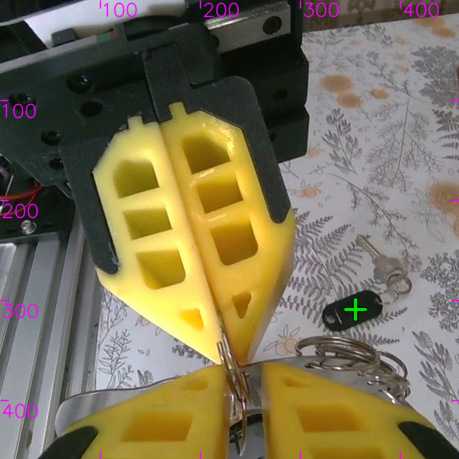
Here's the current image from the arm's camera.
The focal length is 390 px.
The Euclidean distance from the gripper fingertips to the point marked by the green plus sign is 21.5 cm.
